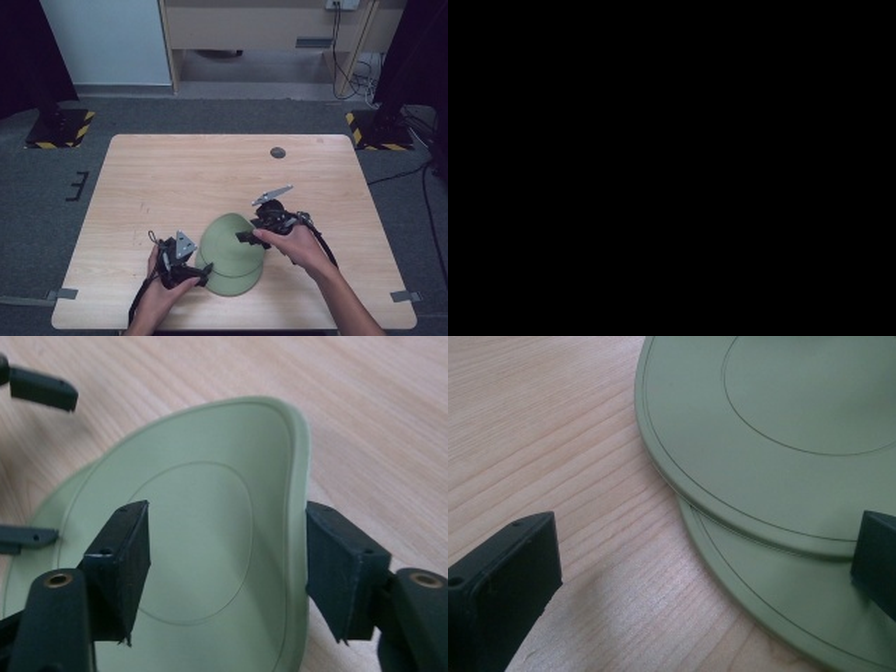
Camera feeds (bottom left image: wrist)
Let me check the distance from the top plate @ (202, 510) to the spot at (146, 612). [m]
0.057 metres
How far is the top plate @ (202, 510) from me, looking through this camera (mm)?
156 millimetres
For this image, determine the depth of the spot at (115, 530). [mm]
79 millimetres
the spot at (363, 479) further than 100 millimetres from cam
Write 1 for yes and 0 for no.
1
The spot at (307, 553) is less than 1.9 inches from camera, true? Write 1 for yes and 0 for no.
0
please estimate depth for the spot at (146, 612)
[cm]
14.6 centimetres
